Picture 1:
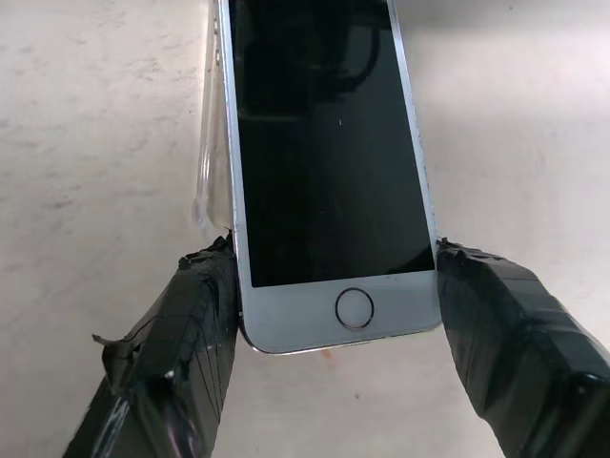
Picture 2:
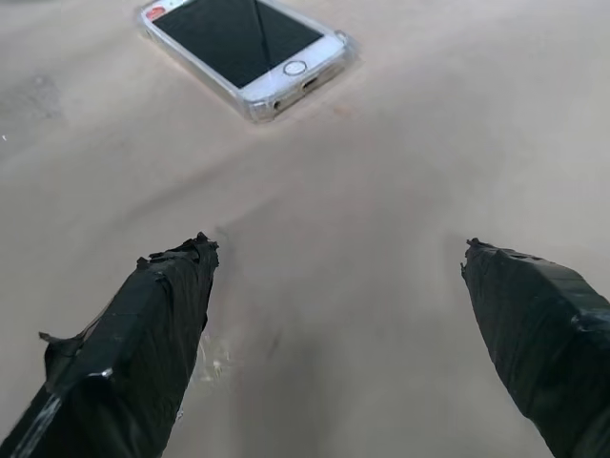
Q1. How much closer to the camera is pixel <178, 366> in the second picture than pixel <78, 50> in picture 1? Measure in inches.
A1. 1.7 inches

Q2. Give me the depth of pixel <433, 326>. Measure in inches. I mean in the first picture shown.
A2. 3.9 inches

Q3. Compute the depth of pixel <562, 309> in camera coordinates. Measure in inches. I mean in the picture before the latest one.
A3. 2.5 inches

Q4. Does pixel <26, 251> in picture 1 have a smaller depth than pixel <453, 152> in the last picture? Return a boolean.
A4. True

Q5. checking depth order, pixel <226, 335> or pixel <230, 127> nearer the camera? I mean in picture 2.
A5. Pixel <226, 335>

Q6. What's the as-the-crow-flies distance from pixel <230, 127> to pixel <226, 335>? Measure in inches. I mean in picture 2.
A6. 3.6 inches

